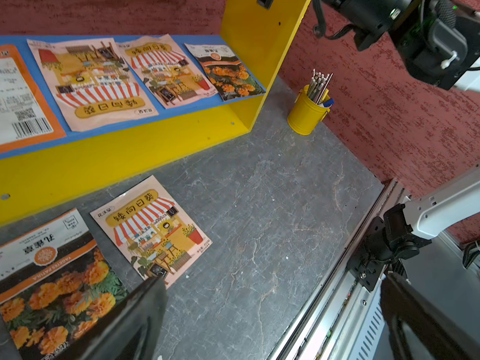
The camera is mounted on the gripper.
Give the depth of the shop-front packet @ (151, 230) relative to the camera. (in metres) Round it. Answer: Roughly 0.40 m.
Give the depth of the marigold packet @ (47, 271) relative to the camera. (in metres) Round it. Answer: Roughly 0.31 m.
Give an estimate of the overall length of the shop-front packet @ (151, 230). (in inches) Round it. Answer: That's around 7 in.
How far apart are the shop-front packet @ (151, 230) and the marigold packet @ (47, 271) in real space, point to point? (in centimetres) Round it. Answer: 13 cm
